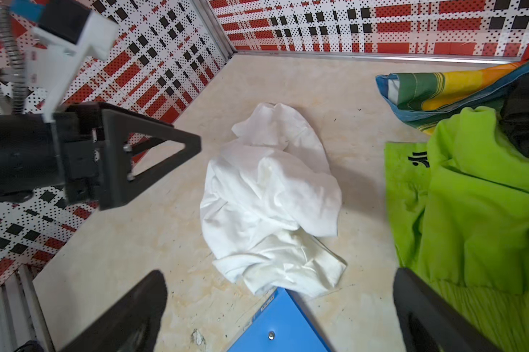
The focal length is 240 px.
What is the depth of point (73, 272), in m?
0.47
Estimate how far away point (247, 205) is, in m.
0.34
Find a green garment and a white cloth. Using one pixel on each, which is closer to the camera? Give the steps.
Green garment: pixel (470, 209), depth ≈ 23.9 cm
White cloth: pixel (272, 186), depth ≈ 29.6 cm
Depths: 23.9 < 29.6
Closer to the camera: green garment
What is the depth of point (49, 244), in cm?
57.5
